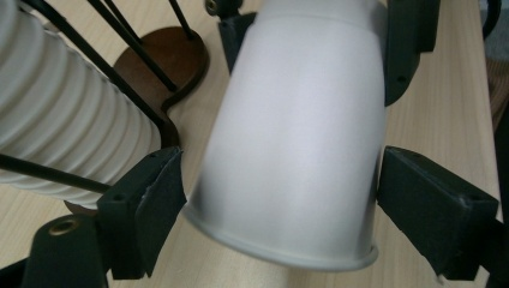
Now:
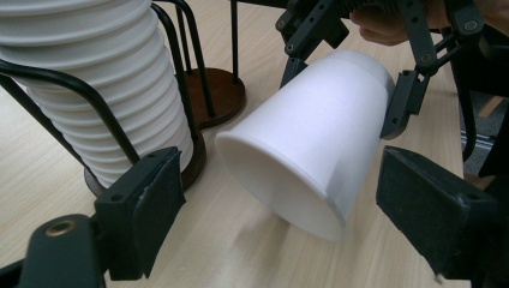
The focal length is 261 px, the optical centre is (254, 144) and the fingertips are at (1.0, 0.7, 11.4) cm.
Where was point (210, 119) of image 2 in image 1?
[172, 94]
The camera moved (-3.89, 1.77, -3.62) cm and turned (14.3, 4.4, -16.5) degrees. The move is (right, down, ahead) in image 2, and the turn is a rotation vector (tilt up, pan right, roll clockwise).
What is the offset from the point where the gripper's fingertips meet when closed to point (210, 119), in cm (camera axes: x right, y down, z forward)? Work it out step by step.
Same point in image 1: (172, 94)
Lens distortion: small
With the camera's turn undone = (172, 94) rotated by (-14.3, -4.4, 16.5) degrees = (161, 134)
Shift in x = 161 - 210 = -49 px
Pixels from centre = 161 - 254 = -93 px
Depth = (focal length × move right - pixels from centre × move ahead) / shift = (261 × (-3.89) - (-93) × (-3.62)) / (-49) = (-1015.29 - 336.66) / (-49) = -1351.95 / (-49) = 27.6 cm
Right of the camera = (x - centre x) × depth / focal length = (210 - 254) × 27.6 / 261 = -4.7 cm
Down from the camera = (y - centre y) × depth / focal length = (119 - 144) × 27.6 / 261 = -2.6 cm
From the fingertips = (right, down, depth) - fingertips = (-4.7, -2.6, 27.6) - (1.0, 0.7, 11.4) = (-5.7, -3.3, 16.2) cm
Between the fingers? no
